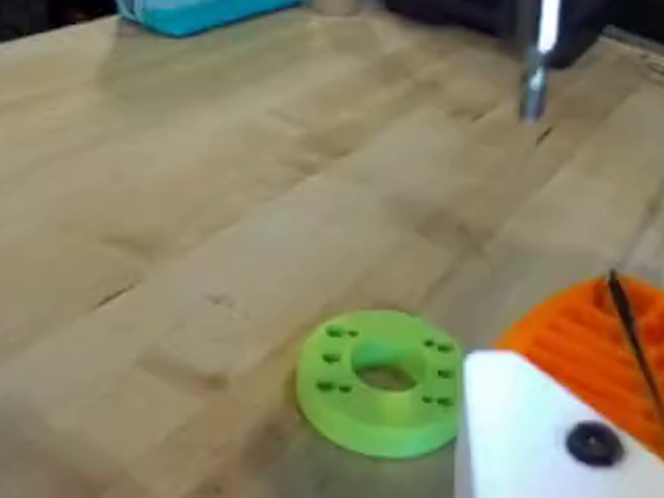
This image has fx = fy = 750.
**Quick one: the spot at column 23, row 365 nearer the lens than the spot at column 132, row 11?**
Yes.

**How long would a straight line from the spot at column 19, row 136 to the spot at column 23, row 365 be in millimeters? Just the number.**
231

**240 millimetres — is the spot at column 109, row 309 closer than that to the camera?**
No.

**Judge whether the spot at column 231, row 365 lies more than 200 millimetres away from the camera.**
Yes.

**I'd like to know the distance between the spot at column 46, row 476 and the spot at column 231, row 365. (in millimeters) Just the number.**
97

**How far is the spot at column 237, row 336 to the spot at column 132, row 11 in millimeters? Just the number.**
459

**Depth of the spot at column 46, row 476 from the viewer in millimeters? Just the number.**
329

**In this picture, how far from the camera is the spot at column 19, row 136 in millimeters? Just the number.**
556

